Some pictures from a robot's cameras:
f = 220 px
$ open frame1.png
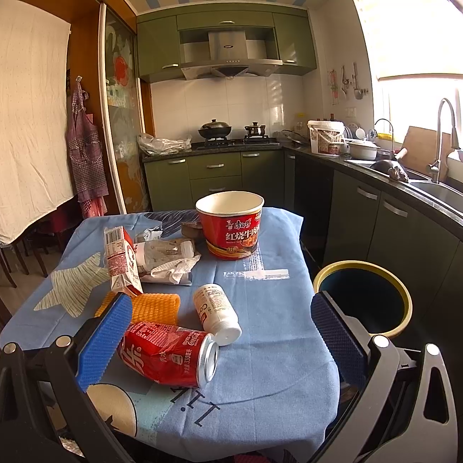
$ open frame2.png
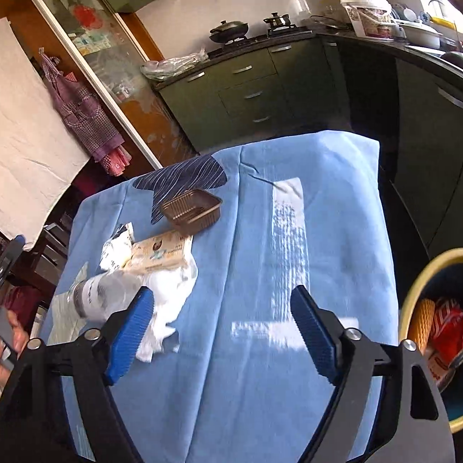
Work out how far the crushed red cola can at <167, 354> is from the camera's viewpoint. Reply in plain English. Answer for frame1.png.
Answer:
That's 189 mm.
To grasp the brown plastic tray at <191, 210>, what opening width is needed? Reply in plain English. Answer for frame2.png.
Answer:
Just about 70 mm.
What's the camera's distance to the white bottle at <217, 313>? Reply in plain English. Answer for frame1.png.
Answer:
It's 255 mm away.
